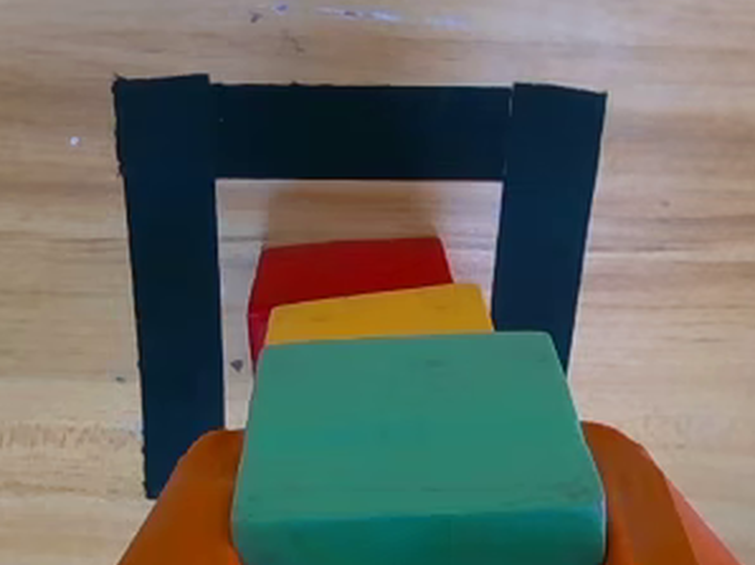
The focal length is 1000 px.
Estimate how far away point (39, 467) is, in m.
0.25
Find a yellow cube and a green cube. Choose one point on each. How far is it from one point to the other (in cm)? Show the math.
Yellow cube: at (431, 310), depth ≈ 16.4 cm
Green cube: at (419, 490), depth ≈ 11.3 cm
Difference in the image plane ≈ 2.6 cm
Depth difference = 16.4 - 11.3 = 5.1 cm
Straight-line distance = √(difference in the image plane² + depth difference²) = √(2.6² + 5.1²) = 5.7 cm
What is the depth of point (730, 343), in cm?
23.5
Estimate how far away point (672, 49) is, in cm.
20.4
